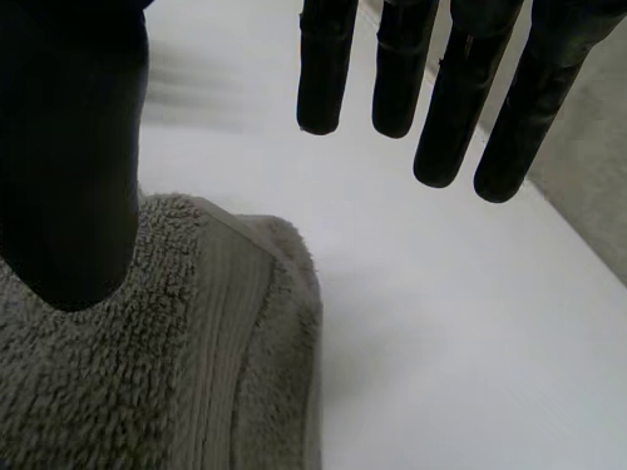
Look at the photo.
Let me check the distance from pixel x=330, y=183 to pixel x=482, y=261. Answer in cm.
Answer: 16 cm.
Is it pixel x=615, y=263 or pixel x=330, y=183 that's farther from the camera?
Answer: Pixel x=615, y=263.
what depth is pixel x=524, y=280 at
Answer in cm.
Answer: 48 cm.
what depth is pixel x=482, y=261 at
Answer in cm.
Answer: 47 cm.
How much distance separates the camera from pixel x=557, y=330, in cm?
Answer: 45 cm.
Depth of pixel x=488, y=331 from the viewer, in cm?
Answer: 40 cm.
